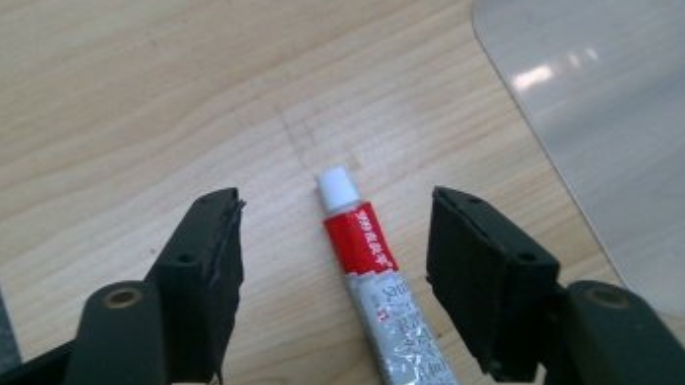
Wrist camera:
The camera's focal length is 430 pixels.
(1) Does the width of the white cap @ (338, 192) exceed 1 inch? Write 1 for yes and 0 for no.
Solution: 0
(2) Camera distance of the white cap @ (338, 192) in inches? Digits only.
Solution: 6.9
